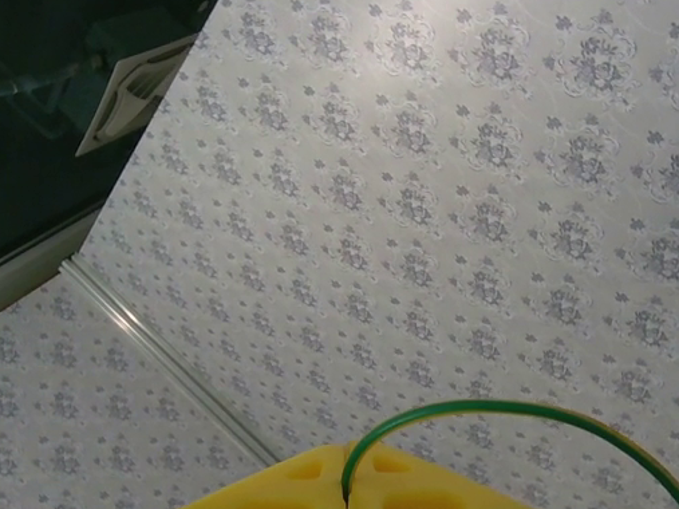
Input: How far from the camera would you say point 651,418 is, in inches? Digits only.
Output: 23.9
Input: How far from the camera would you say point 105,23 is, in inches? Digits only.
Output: 123.8
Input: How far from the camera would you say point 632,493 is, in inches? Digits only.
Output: 26.6
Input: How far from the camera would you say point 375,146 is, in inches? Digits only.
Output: 23.1
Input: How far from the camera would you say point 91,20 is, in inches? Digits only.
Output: 123.3
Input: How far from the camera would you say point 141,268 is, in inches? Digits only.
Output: 35.2
